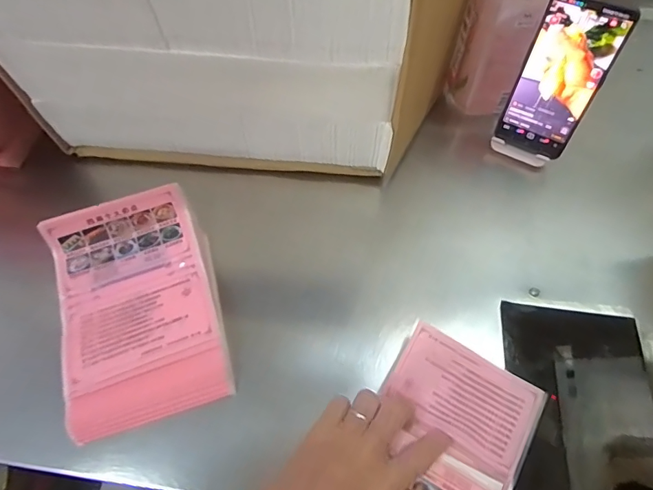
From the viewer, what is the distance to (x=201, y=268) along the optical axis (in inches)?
16.07

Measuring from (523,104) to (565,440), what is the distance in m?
0.388

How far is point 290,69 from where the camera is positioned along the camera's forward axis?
0.376 meters

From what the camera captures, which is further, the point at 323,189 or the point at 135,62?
the point at 323,189

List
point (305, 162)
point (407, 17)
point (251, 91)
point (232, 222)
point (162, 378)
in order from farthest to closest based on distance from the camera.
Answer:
point (232, 222) → point (305, 162) → point (251, 91) → point (162, 378) → point (407, 17)

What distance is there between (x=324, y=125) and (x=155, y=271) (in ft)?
0.705

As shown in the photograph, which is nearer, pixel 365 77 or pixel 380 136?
pixel 365 77

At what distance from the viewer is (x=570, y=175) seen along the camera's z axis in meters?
0.490

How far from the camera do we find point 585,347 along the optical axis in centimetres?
52.3

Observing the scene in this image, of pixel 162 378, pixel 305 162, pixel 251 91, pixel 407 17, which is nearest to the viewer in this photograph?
pixel 407 17

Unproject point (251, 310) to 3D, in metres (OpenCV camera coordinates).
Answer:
(-0.109, 0.095, 0.640)

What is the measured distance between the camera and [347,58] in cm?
35.9

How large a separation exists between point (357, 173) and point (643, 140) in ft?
1.172

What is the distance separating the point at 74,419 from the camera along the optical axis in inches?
13.74

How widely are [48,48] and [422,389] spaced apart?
0.443 m

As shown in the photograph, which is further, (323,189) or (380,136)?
(323,189)

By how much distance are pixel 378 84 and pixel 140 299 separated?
285mm

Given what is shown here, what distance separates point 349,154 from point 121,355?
0.287m

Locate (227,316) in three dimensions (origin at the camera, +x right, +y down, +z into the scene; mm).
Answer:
(-144, 103, 641)

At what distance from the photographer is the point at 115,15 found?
34.9 cm

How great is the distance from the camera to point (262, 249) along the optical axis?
0.604 meters

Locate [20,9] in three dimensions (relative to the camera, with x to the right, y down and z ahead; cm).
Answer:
(-24.5, -19.0, 34.5)

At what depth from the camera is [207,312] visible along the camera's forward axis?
1.251 feet
